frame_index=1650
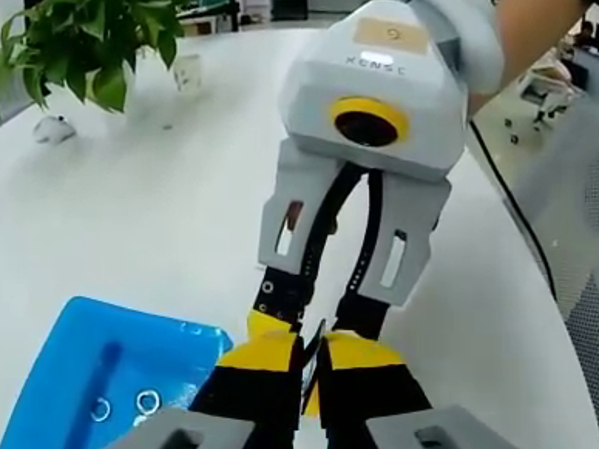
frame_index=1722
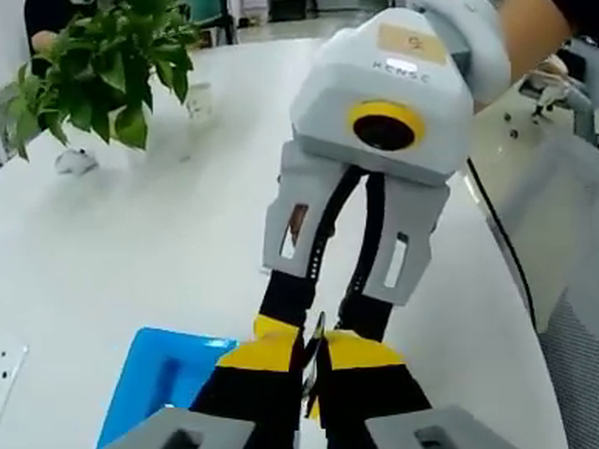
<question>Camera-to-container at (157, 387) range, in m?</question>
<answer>That's 0.255 metres.</answer>
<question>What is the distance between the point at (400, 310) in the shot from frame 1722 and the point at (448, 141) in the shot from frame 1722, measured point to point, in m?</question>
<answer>Somewhere around 0.242 metres.</answer>
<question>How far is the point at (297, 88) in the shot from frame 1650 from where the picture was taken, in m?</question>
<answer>Estimated at 0.104 metres.</answer>
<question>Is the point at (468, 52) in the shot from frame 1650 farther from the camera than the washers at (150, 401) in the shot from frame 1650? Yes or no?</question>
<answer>no</answer>
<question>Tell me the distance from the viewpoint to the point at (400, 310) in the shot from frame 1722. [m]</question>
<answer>I'd estimate 0.312 metres.</answer>
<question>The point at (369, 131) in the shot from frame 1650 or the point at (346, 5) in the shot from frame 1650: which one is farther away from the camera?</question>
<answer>My answer is the point at (346, 5) in the shot from frame 1650.</answer>
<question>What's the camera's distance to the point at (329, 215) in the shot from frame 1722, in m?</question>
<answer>It's about 0.160 metres away.</answer>
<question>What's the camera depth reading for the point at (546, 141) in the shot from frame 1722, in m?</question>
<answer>It's about 0.303 metres away.</answer>
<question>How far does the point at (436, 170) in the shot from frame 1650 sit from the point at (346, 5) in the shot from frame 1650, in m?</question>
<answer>6.381 metres</answer>
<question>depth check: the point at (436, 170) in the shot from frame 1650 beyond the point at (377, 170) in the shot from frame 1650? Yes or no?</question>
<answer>no</answer>
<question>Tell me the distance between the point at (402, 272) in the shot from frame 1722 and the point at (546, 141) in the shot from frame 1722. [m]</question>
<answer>That's roughly 0.319 metres.</answer>
